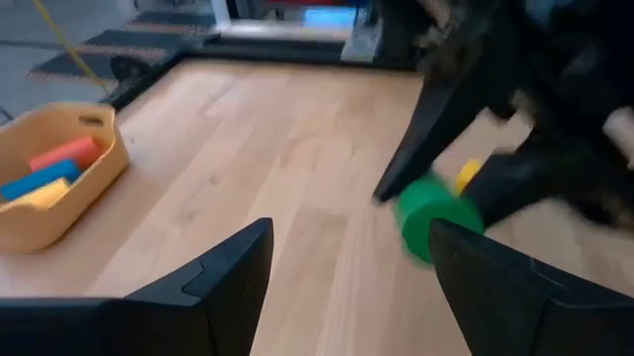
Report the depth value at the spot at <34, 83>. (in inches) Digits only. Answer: 94.2
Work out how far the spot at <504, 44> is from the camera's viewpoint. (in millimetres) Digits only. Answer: 122
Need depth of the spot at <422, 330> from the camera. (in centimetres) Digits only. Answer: 21.8
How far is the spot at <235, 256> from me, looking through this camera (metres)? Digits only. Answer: 0.076
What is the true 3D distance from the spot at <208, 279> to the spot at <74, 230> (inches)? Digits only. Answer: 12.1
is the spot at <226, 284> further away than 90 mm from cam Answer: nope
